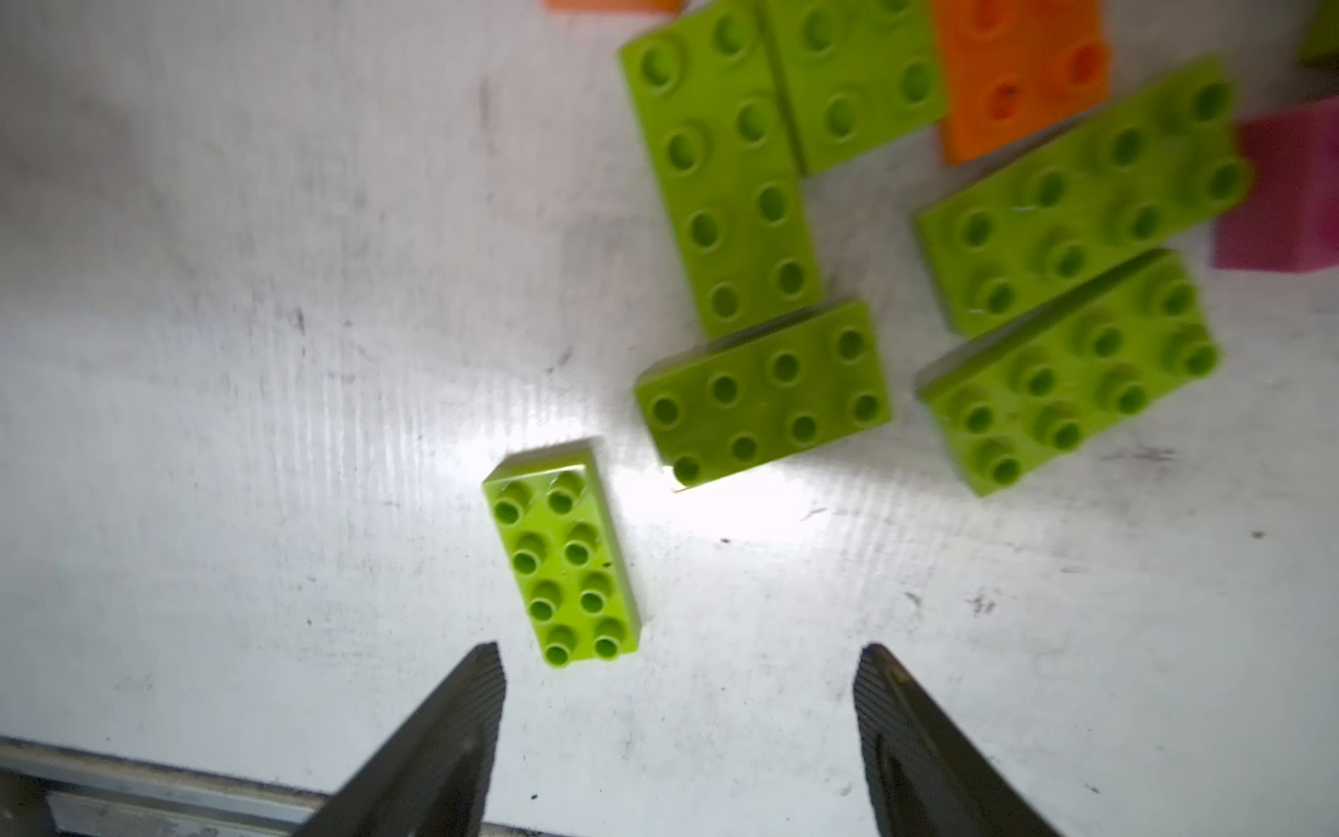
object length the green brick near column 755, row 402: 6.0 centimetres
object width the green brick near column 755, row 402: 3.0 centimetres
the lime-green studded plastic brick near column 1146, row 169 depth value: 10.6 centimetres
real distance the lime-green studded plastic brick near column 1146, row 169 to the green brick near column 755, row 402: 10.0 centimetres
